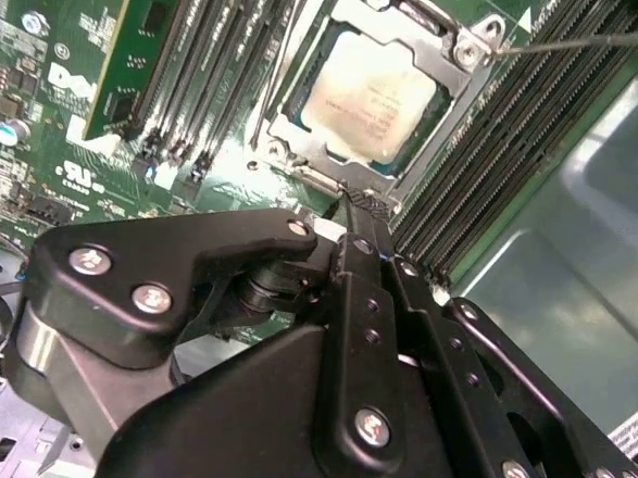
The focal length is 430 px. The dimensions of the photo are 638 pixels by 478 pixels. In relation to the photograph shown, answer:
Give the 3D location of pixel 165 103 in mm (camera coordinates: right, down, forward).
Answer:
(-60, -53, 171)

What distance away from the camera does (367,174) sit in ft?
0.606

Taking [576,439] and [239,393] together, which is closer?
[239,393]

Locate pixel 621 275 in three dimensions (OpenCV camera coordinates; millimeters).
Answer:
(103, 12, 144)

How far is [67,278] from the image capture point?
0.209ft

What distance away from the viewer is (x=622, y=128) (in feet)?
0.570

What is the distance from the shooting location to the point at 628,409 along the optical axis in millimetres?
124

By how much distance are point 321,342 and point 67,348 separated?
0.043m

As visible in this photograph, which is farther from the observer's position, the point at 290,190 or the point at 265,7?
the point at 290,190

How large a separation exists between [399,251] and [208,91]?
0.111 metres

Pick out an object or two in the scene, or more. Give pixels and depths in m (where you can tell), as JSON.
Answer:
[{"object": "cpu cover", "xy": [449, 114], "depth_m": 0.176}, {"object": "thin wire lever", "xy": [590, 40]}]

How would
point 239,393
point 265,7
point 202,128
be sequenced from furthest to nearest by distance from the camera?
1. point 202,128
2. point 265,7
3. point 239,393

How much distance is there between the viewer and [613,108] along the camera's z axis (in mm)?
178

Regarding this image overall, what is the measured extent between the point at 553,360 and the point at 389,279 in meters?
0.079

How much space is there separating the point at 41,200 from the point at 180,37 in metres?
0.096

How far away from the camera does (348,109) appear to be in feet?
0.554

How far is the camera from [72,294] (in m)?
0.063

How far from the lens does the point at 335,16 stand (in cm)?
15.4
